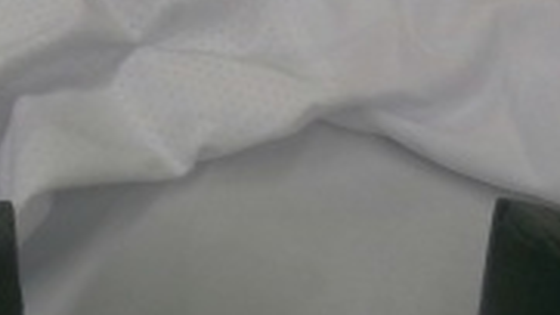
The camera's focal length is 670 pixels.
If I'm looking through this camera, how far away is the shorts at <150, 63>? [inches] 6.1 in
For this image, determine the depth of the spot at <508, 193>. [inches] 6.4 in
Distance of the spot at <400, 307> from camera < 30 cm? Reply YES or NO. YES
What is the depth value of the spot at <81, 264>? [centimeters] 13.3 cm
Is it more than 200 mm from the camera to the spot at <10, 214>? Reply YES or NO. NO
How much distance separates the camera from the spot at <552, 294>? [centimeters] 8.8 cm
